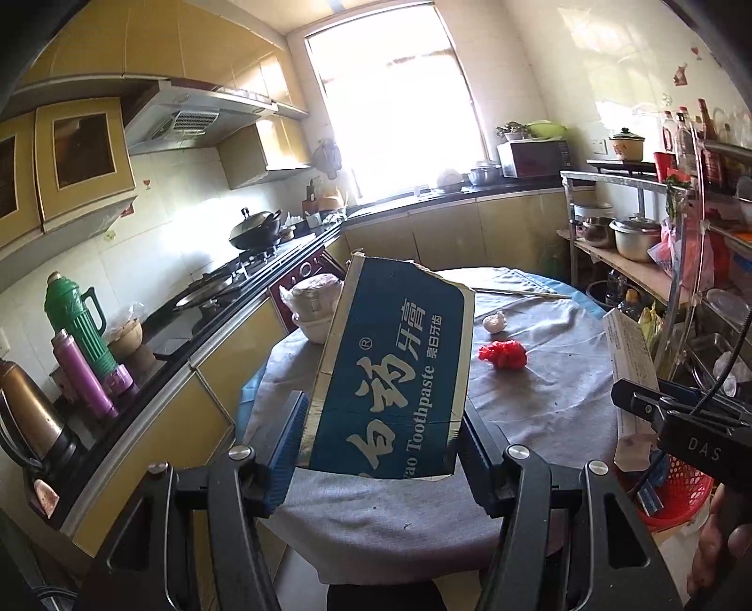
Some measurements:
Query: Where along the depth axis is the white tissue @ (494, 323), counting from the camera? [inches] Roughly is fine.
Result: 23 inches
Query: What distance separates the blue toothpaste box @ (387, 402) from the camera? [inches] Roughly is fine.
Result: 4 inches
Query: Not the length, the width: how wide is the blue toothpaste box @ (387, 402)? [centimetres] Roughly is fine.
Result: 5 centimetres
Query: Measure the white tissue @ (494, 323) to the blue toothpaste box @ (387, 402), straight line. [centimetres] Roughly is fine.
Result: 54 centimetres
